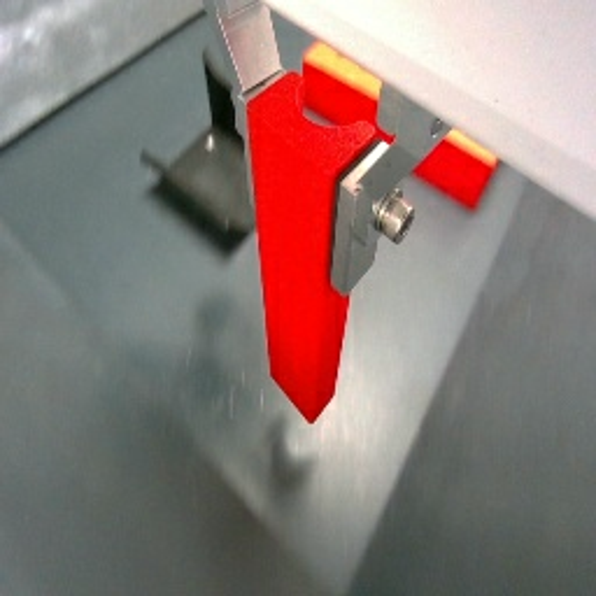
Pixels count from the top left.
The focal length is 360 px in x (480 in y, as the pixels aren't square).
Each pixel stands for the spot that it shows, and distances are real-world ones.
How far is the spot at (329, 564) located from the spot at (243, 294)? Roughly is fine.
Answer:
0.18 m.
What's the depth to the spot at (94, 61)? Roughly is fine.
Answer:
0.47 m.
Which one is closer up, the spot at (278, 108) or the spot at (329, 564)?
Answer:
The spot at (278, 108).
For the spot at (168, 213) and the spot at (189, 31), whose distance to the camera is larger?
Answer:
The spot at (189, 31).
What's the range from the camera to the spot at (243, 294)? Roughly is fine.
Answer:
0.34 m.
